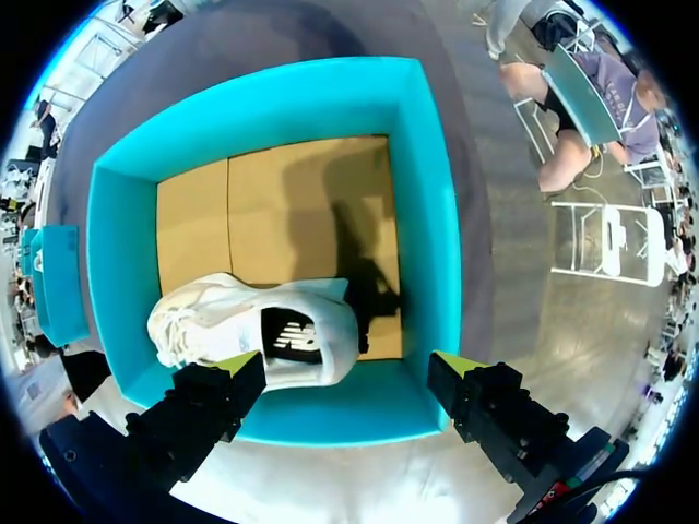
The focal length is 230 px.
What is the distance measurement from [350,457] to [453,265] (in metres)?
0.37

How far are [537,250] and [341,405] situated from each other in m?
0.34

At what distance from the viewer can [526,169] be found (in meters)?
0.26

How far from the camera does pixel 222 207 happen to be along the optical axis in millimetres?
263

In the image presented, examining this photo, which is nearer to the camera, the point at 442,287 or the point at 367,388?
the point at 442,287

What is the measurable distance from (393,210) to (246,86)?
0.20m

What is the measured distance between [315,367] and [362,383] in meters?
0.06

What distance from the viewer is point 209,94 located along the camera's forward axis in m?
0.12

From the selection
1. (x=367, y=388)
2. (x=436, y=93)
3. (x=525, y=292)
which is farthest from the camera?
(x=525, y=292)

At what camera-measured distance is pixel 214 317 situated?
0.570 ft

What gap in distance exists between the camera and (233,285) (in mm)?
241

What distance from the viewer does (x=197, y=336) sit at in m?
0.17

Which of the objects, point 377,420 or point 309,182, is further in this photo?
point 309,182

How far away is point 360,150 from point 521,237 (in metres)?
0.26

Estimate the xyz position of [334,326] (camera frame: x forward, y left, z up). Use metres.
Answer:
(0.174, 0.010, -0.046)

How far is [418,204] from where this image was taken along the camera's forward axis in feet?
0.58

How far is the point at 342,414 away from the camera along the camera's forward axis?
17.5 cm

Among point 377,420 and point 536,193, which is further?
point 536,193

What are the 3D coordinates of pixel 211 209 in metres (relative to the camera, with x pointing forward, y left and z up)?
(0.263, 0.182, 0.078)

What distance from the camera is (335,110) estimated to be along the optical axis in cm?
19.1

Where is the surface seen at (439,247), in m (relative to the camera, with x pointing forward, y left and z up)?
(0.146, -0.061, 0.013)

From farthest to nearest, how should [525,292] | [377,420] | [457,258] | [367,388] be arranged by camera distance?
1. [525,292]
2. [367,388]
3. [377,420]
4. [457,258]

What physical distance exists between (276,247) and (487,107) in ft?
1.25
